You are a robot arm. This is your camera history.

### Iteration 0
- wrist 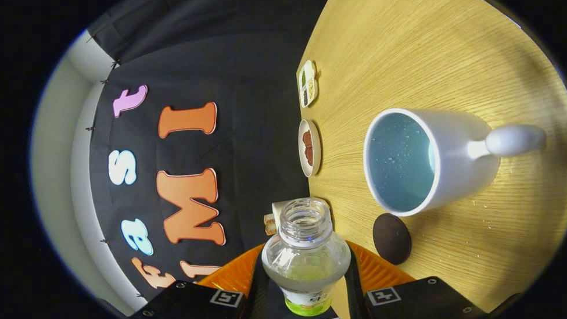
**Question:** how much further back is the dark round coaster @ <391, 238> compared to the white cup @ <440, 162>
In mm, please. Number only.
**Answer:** 186

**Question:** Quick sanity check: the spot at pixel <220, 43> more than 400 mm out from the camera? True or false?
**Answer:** true

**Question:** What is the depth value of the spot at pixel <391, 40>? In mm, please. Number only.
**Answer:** 225

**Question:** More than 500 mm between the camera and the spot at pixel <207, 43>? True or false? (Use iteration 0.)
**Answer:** true

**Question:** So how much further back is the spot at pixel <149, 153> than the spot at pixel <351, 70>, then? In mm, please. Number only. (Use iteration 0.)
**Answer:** 415


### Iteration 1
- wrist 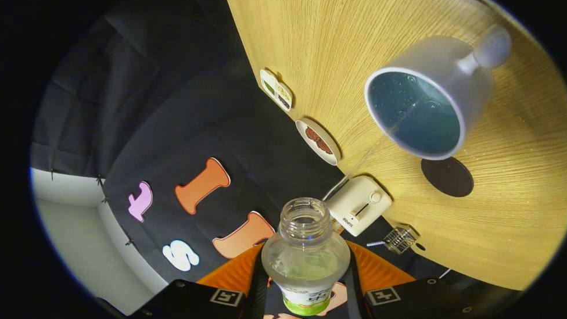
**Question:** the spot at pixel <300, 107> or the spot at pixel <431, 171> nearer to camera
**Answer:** spot at pixel <431, 171>

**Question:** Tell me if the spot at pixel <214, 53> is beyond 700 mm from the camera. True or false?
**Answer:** true

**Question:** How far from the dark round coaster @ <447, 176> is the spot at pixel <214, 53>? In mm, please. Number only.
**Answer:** 1338

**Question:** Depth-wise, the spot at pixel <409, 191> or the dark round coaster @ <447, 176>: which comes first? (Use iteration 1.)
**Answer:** dark round coaster @ <447, 176>

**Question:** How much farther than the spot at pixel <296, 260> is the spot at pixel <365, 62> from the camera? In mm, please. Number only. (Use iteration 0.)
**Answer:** 216

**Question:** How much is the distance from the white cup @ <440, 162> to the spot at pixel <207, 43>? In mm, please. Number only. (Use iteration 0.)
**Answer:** 1329

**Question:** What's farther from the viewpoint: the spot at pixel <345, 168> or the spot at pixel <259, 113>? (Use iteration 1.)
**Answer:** spot at pixel <259, 113>

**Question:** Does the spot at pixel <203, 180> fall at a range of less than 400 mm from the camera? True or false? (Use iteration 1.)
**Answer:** false

